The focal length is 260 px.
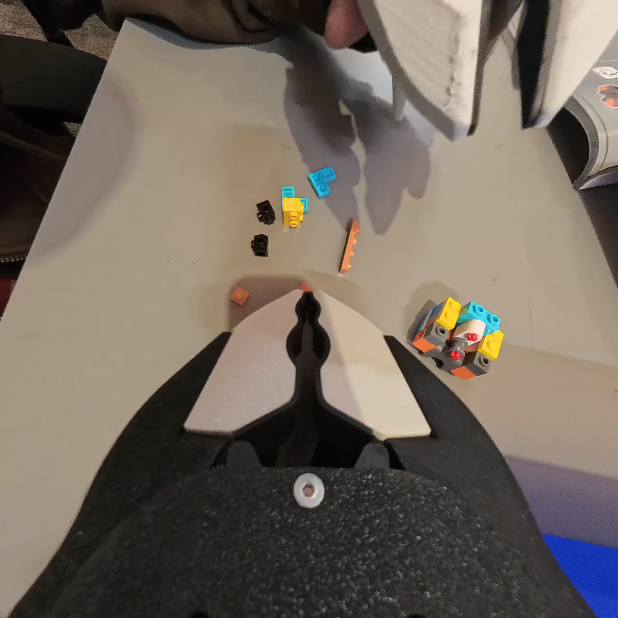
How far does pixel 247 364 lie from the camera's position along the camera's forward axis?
8.2cm

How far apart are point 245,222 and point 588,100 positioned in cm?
23.0

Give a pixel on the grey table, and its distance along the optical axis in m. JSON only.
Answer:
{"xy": [150, 167], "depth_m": 0.163}

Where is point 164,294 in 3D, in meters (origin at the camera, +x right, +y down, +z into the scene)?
(-0.081, -0.008, 0.146)

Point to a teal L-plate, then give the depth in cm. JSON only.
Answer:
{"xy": [322, 181], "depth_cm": 16.2}

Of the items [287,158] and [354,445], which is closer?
[354,445]

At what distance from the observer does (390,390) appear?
7.6 cm

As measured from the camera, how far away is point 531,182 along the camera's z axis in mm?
174

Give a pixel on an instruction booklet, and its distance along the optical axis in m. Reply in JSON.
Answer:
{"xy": [598, 134], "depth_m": 0.157}

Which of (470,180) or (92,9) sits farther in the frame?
(92,9)

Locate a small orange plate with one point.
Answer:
(305, 286)

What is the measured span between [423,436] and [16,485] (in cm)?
18.3

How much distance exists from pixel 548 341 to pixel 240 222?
0.639 feet

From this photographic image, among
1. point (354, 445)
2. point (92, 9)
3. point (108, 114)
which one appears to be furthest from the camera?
point (92, 9)

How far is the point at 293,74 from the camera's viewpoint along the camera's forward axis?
18.5 centimetres

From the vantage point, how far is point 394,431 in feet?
0.214

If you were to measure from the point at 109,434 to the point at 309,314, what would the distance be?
4.56 inches

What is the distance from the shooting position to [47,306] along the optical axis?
5.55 inches

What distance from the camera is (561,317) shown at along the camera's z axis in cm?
15.4

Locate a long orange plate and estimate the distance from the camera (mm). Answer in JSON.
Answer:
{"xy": [350, 246], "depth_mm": 150}

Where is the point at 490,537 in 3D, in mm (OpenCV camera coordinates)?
(31, 39, 45)

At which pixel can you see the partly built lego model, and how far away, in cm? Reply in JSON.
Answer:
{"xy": [458, 337], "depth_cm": 12.8}

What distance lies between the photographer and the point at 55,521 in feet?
0.392
